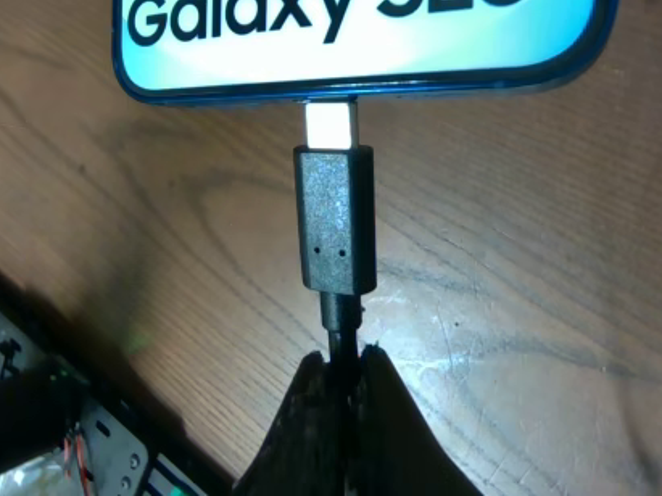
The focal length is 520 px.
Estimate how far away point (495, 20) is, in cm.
6.5
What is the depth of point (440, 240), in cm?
29.2
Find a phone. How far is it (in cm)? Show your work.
Position in the image: (300, 7)
Edges: (115, 9), (614, 9)
Span in pixels = 614 - 115 = 499 px
True span ≈ 7.5 cm
Distance = focal length × true span / span in pixels = 520 × 7.5 / 499 = 7.8 cm
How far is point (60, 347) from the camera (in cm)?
41.5
